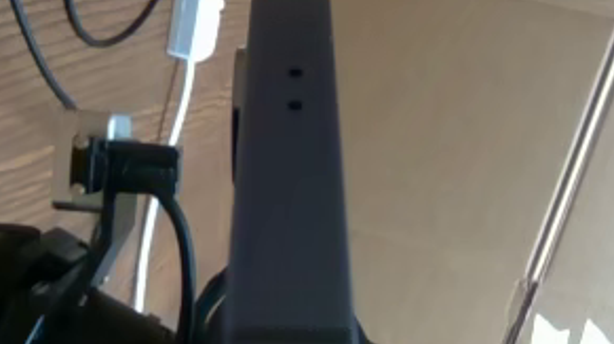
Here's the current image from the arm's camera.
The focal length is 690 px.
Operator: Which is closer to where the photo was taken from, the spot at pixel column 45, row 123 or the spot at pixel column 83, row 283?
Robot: The spot at pixel column 83, row 283.
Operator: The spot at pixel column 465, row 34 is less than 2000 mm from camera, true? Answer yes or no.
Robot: Yes.
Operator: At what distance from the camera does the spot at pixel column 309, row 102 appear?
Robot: 97 mm.
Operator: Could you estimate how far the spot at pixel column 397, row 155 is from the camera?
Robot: 1004 mm.
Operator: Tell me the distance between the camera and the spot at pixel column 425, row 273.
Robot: 1037 mm.
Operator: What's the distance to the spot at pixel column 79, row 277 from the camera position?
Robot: 264 mm.
